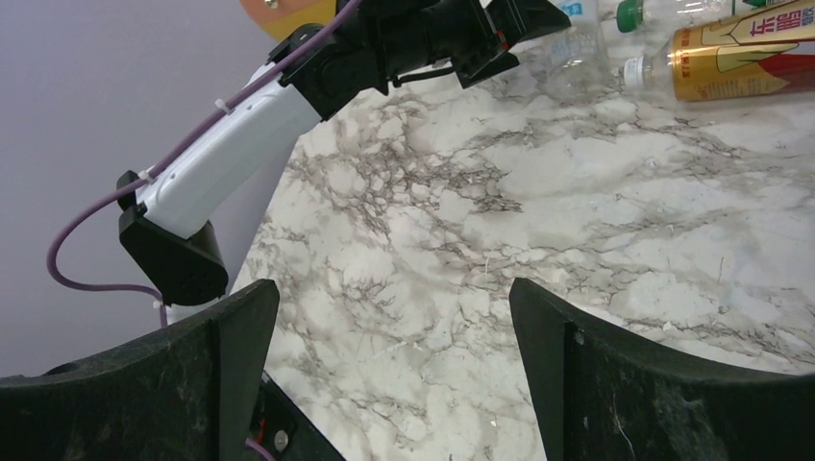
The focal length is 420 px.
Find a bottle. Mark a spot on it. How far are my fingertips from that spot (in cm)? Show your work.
Where the fingertips would meet: at (391, 285), depth ≈ 14.9 cm
Bottle: at (579, 67), depth ≈ 46.8 cm
Ahead = object depth − fingertip depth = 46.8 − 14.9 = 31.9 cm
Right of the fingertips ≈ 19.7 cm
Down from the fingertips ≈ -20.6 cm
Total distance = √(ahead² + right² + down²) = √(31.9² + 19.7² + (-20.6)²) = 42.8 cm
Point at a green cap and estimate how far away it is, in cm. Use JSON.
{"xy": [627, 24], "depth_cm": 43.5}
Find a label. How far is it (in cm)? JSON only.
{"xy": [742, 57], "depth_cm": 33.4}
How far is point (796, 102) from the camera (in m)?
0.35
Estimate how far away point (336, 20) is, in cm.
35.5
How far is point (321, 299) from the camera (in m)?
0.67
